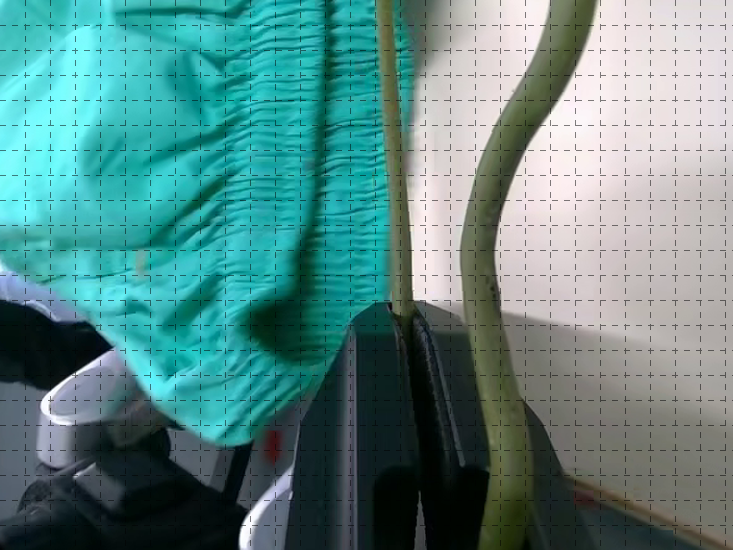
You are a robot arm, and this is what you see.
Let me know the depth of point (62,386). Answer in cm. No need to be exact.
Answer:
39
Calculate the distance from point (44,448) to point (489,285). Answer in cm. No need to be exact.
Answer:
42
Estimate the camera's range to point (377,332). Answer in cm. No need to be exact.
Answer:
8
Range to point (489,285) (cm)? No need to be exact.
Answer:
6
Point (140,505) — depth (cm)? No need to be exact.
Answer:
28
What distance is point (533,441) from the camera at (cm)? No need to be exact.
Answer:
6
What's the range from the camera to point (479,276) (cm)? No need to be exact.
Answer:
6
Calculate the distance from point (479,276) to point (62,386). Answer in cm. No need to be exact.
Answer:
43
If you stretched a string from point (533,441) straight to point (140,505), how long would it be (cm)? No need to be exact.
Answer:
29
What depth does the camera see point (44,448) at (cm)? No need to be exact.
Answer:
36
